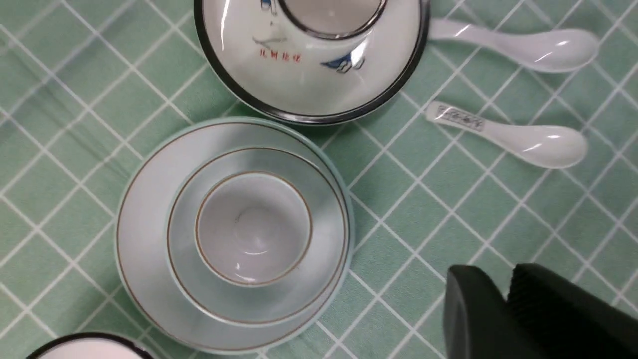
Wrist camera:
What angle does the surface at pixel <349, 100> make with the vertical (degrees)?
58 degrees
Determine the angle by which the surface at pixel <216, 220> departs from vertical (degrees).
38 degrees
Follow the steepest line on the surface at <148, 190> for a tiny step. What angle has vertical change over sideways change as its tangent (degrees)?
16 degrees
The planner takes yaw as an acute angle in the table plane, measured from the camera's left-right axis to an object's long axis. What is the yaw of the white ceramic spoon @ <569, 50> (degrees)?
7 degrees
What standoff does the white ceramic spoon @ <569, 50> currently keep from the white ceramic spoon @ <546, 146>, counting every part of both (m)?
0.05 meters
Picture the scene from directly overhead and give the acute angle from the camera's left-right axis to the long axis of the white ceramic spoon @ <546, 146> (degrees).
13 degrees
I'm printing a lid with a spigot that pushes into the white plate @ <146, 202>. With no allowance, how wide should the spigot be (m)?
0.16 meters
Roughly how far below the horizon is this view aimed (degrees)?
81 degrees
